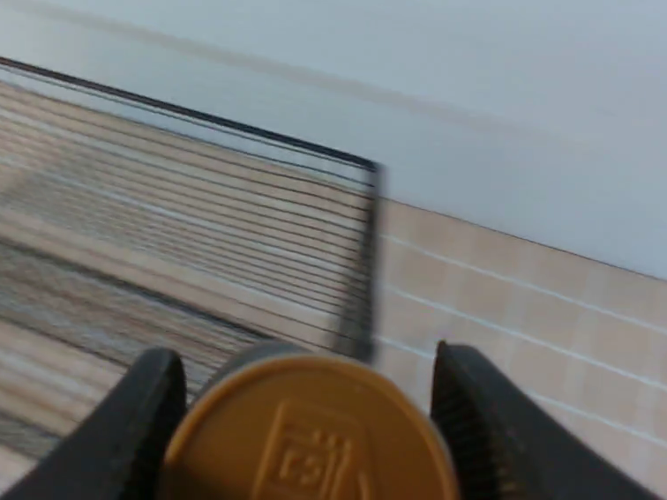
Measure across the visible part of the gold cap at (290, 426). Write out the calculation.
True size ~ 2.8 cm
Opposite edges: (179, 426), (434, 426)
Size in pixels = 434 - 179 = 255 px
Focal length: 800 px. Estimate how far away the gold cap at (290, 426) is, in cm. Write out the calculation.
Depth = focal length * true size / size in pixels = 800 * 2.8 / 255 = 8.8 cm
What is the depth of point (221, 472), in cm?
8.7
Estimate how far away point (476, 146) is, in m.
0.534
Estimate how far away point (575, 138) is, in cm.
48.6
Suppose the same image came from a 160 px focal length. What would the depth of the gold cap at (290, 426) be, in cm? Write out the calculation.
Depth = focal length * true size / size in pixels = 160 * 2.8 / 255 = 1.8 cm
